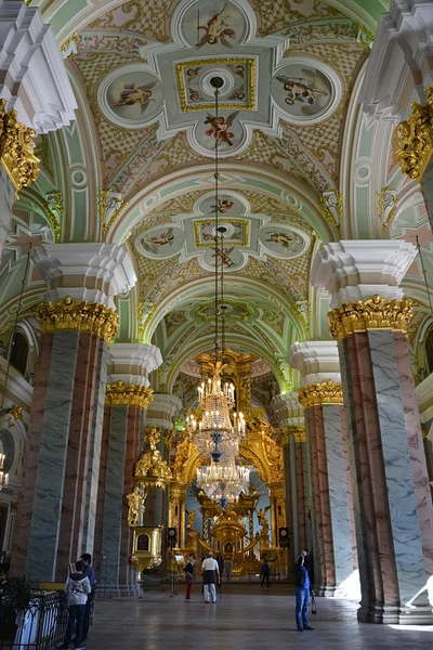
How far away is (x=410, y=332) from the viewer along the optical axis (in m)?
17.4

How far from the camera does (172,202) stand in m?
12.6

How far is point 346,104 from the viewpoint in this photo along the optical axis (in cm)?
956

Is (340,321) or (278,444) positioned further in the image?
(278,444)

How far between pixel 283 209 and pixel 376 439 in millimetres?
6212

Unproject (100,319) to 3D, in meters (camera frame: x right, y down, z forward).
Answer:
(-2.03, -0.10, 9.61)

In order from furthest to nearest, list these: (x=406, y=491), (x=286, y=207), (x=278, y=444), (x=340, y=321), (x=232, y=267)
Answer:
(x=278, y=444) → (x=232, y=267) → (x=286, y=207) → (x=340, y=321) → (x=406, y=491)

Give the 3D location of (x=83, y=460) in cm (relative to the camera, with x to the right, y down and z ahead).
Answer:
(-209, 214, 871)

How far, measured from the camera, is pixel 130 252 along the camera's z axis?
14.2m

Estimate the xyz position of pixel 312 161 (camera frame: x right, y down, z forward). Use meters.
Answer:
(1.82, -3.09, 10.47)

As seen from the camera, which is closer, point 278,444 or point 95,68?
point 95,68

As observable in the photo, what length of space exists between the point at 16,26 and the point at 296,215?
8094mm

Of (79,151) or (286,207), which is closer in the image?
(79,151)

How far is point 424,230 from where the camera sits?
41.6ft

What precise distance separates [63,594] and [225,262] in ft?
35.8

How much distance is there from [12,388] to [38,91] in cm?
1139

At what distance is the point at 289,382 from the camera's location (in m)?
19.2

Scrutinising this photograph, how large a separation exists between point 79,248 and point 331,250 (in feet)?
14.7

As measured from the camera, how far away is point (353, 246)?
9.68 metres

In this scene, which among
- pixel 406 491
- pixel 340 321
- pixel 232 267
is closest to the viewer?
pixel 406 491

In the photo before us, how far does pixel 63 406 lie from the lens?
877cm

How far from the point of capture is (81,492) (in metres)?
8.55

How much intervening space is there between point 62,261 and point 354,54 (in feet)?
19.6
